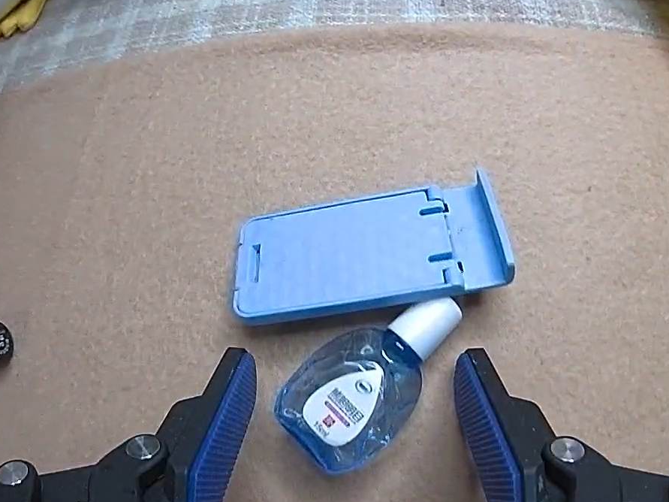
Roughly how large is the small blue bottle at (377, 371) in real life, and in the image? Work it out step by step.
Physical span ≈ 5.5 cm
Edge pixels: (303, 446), (451, 298)
Span in pixels = sqrt((451 - 303)^2 + (446 - 298)^2) = 209 px
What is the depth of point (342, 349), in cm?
11.9
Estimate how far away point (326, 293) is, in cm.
12.3
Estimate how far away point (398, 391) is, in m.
0.112
